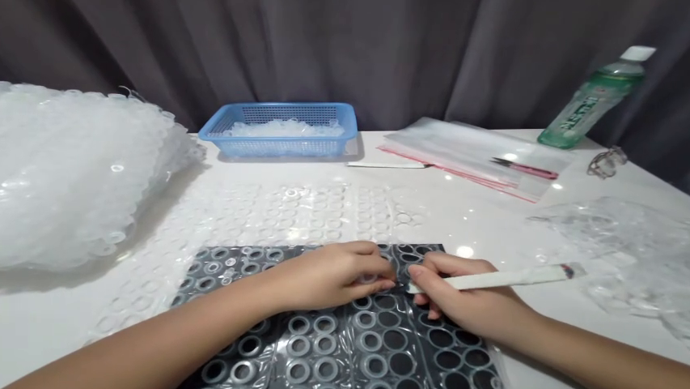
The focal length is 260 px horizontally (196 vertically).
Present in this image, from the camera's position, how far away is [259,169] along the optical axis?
44.4 centimetres

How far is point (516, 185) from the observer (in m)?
0.422

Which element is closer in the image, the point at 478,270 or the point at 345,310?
the point at 478,270

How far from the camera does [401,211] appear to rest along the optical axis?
0.367 metres

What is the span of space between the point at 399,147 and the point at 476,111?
0.723ft

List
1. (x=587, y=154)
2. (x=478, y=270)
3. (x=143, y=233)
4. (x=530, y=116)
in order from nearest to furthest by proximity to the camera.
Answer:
(x=478, y=270), (x=143, y=233), (x=587, y=154), (x=530, y=116)

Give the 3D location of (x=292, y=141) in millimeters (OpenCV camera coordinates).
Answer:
(-94, -124, 453)

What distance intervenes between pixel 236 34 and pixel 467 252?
581 mm

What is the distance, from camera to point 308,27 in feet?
1.414

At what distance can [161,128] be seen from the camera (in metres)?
0.356

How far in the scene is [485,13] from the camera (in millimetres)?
413

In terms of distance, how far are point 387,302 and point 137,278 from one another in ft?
0.879

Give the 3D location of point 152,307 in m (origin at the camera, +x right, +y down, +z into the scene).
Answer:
(-0.188, 0.147, 0.244)

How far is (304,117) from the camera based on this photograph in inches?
22.08

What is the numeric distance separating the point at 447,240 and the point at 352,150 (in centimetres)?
28.2

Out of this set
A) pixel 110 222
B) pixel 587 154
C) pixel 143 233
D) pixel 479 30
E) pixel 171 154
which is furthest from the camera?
pixel 587 154

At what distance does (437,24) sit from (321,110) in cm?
27.1

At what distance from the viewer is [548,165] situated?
479 millimetres

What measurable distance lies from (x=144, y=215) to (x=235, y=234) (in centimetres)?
13.6

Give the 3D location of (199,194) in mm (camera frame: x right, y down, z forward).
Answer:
(-218, 1, 380)

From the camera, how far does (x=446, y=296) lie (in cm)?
20.9

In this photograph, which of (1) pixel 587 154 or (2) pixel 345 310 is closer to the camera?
(2) pixel 345 310

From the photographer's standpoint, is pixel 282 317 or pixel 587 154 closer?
pixel 282 317
